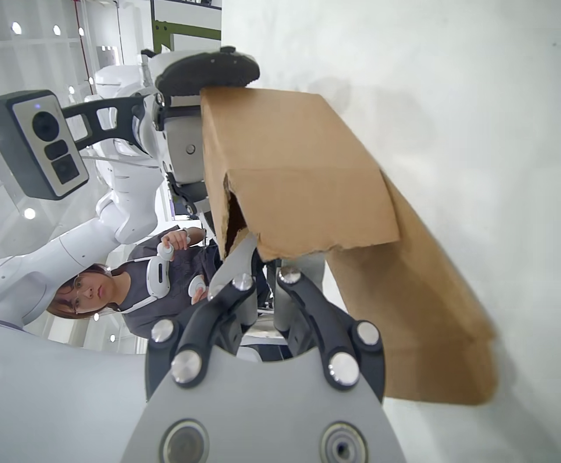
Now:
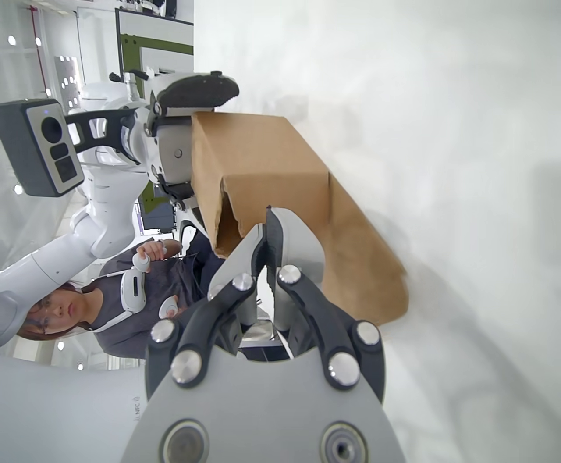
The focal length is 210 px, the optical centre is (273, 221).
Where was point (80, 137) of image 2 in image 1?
[87, 130]
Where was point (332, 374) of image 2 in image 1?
on the gripper
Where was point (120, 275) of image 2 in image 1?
[146, 261]
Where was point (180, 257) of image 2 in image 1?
[204, 246]
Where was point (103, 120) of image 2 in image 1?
[113, 109]
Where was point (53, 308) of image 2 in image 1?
[84, 289]
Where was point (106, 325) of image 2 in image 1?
[133, 307]
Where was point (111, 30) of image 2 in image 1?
[147, 18]
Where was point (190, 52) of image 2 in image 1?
[219, 38]
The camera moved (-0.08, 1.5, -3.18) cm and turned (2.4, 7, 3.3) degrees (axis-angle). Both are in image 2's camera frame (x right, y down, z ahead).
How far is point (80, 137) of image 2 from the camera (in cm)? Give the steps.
Same point in image 1: (87, 130)
Lens distortion: too large to triangulate
Estimated depth: about 18.6 cm
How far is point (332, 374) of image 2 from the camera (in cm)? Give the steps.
Same point in image 1: it moves with the camera, so can't triangulate
Estimated depth: about 5.4 cm
